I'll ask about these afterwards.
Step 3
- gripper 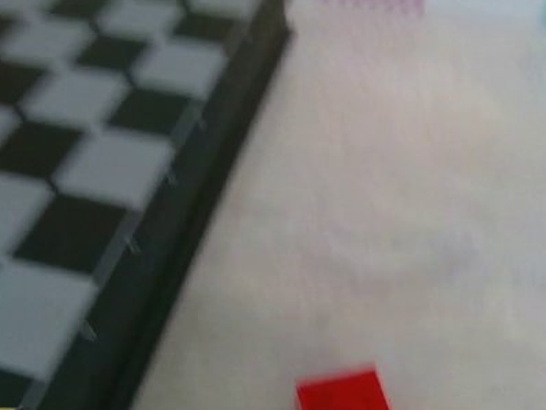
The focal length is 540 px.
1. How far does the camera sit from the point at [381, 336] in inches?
9.3
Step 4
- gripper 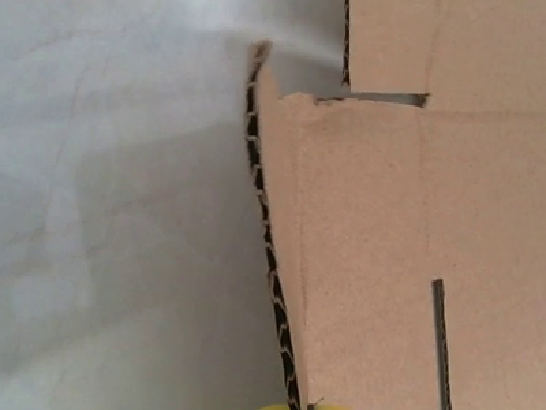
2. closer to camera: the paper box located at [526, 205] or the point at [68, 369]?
point at [68, 369]
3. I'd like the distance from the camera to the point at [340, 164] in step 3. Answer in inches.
12.1
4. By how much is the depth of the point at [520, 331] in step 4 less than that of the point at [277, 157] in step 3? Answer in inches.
5.4
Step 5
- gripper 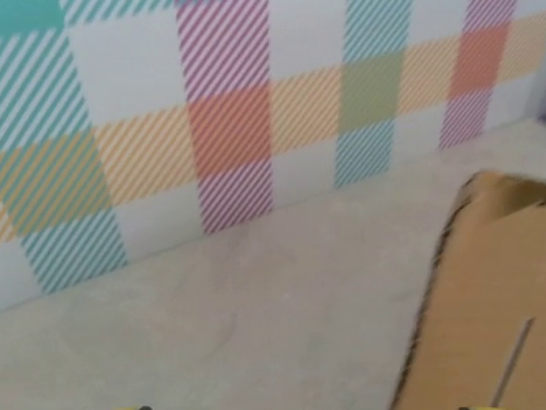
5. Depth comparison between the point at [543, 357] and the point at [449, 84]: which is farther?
point at [449, 84]
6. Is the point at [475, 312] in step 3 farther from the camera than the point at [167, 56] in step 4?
yes
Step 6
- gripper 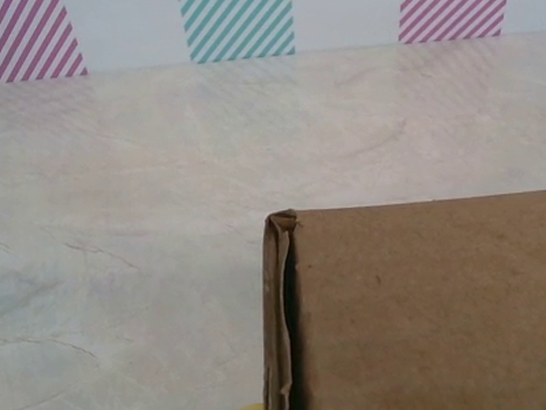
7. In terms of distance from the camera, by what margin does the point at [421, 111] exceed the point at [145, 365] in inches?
5.4
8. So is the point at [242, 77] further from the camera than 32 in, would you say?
no
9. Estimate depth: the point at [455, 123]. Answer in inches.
14.2
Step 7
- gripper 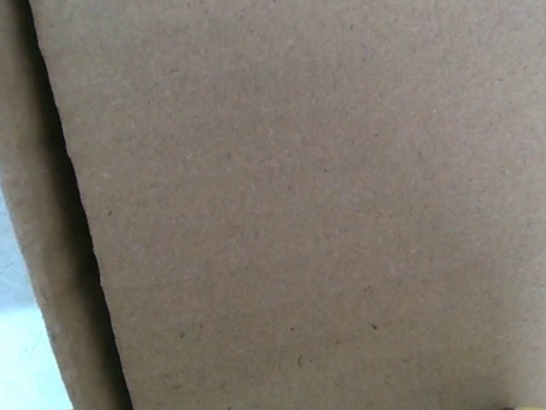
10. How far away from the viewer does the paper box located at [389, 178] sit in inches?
2.9
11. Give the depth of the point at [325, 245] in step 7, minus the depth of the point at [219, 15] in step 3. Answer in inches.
-10.1
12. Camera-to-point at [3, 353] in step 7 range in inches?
4.7
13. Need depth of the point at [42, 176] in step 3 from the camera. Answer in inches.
9.5
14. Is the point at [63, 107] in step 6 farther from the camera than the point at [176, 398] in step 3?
yes
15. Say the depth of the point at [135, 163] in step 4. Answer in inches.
4.6
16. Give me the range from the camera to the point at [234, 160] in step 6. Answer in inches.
13.9
